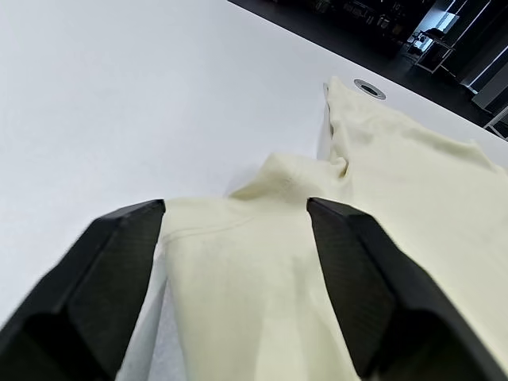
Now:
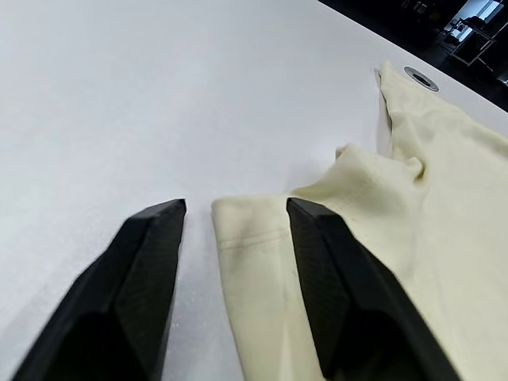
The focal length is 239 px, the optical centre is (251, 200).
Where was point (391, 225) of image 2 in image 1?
hidden
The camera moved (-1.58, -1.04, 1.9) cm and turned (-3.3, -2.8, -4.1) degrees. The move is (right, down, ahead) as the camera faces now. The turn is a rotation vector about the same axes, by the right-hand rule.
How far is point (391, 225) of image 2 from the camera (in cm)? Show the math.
Match in image 1: hidden, so can't triangulate
Estimated depth: about 13.1 cm
